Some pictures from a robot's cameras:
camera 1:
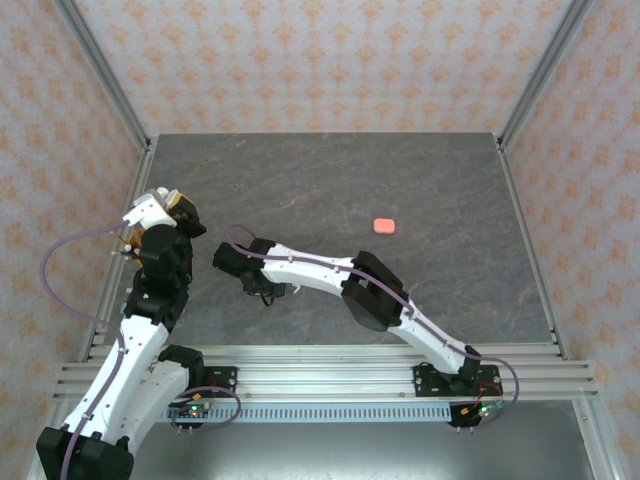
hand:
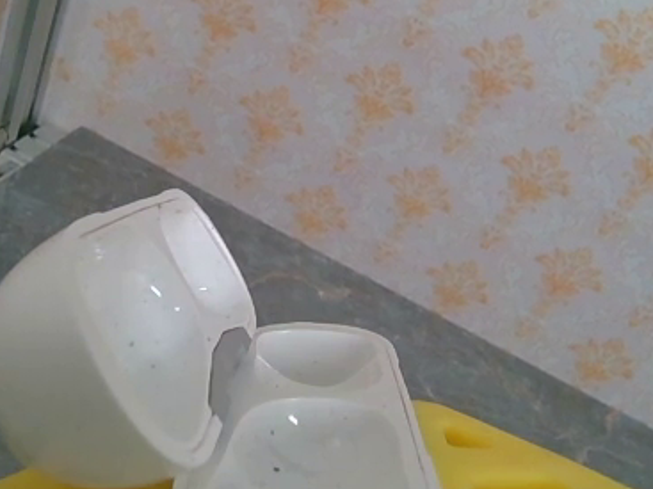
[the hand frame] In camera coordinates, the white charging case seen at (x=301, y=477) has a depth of 6.7 cm.
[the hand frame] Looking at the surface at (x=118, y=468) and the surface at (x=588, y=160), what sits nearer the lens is the surface at (x=118, y=468).
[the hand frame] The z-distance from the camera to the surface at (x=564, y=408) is 62.7 cm.
